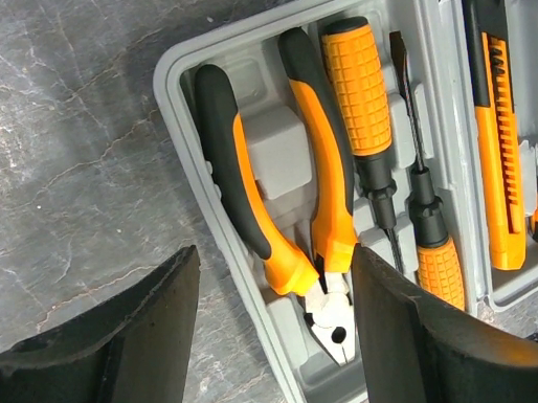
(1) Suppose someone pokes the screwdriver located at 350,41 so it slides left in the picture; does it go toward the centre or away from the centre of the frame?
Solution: toward the centre
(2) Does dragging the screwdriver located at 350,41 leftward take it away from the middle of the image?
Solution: no
